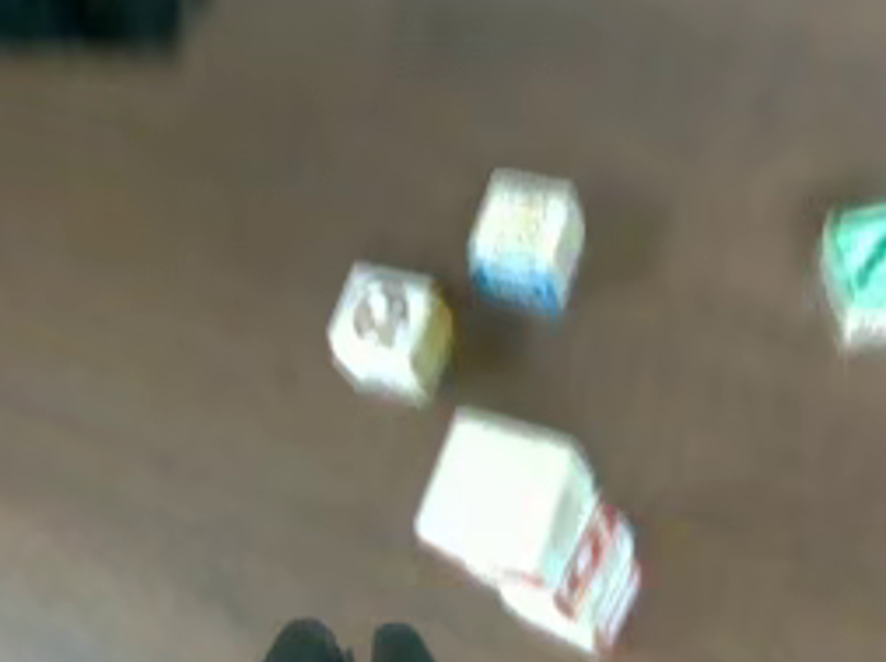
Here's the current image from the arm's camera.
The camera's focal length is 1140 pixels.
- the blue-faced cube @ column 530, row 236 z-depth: 393 millimeters
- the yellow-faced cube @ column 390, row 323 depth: 396 millimeters
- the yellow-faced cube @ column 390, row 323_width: 43 millimeters
